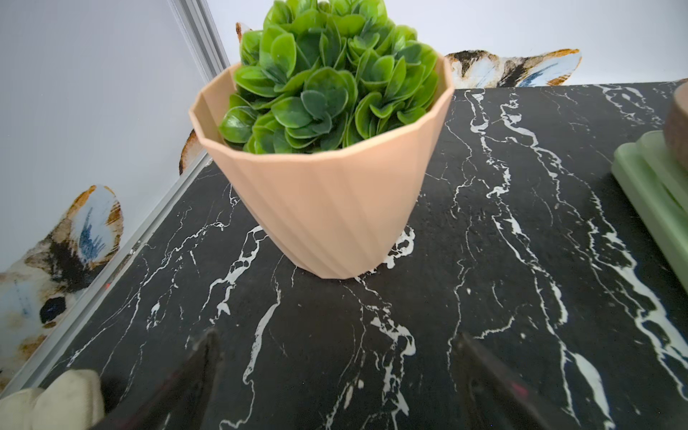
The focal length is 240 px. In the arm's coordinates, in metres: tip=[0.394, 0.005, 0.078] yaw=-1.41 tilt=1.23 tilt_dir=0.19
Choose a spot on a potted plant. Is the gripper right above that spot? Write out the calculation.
Potted plant: pixel (321, 141)
Where the gripper would land: (348, 383)
Gap right in the image ≈ -0.004 m
Gap up in the image ≈ 0.079 m
Image right, in the arm's axes = (cos(yaw), sin(yaw)) = (cos(-1.41), sin(-1.41)) = (0.160, -0.987)
Image up, in the arm's axes = (-sin(yaw), cos(yaw)) = (0.987, 0.160)
Move = gap right * image right + gap up * image up = -0.004 * (0.160, -0.987) + 0.079 * (0.987, 0.160) = (0.077, 0.017) m
Target = tip + move = (0.394, 0.005) + (0.077, 0.017) = (0.471, 0.022) m
Distance to move = sqrt(0.077^2 + 0.017^2) = 0.079 m
Lined up (within 0.02 m)? 0.079 >= 0.02, so no
